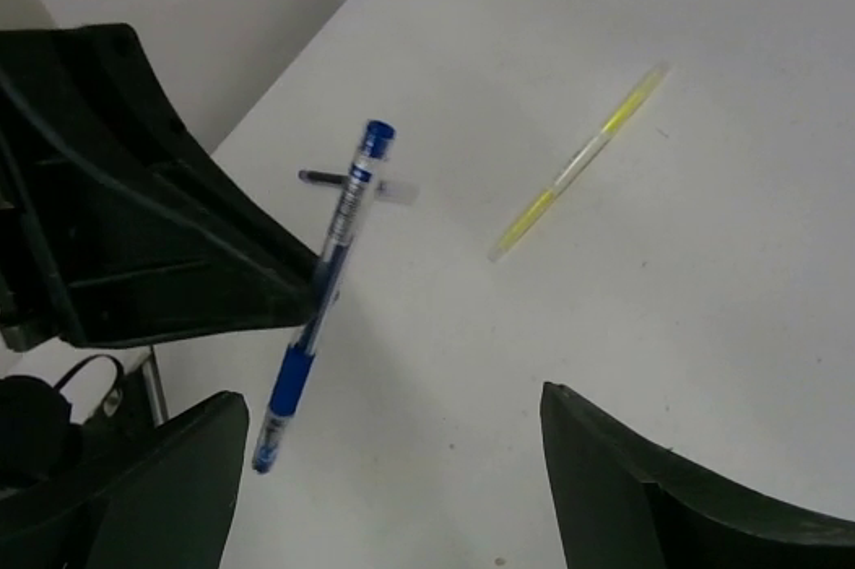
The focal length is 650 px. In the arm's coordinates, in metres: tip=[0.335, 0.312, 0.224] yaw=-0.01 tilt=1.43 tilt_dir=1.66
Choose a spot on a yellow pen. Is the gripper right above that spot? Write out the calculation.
Yellow pen: at (652, 78)
Spot straight below the gripper: (649, 542)
Offset right in the image ~ 0.056 m
Offset up in the image ~ 0.258 m
Image right, in the arm's axes = (cos(yaw), sin(yaw)) = (cos(-0.01), sin(-0.01)) = (1.000, -0.010)
Image up, in the arm's axes = (-sin(yaw), cos(yaw)) = (0.010, 1.000)
Move = offset right * image right + offset up * image up = 0.056 * (1.000, -0.010) + 0.258 * (0.010, 1.000) = (0.059, 0.257) m
Target = tip + move = (0.335, 0.312) + (0.059, 0.257) = (0.394, 0.569) m
Distance to move = sqrt(0.059**2 + 0.257**2) = 0.264 m
Lined up (within 0.02 m)? 0.264 >= 0.02, so no
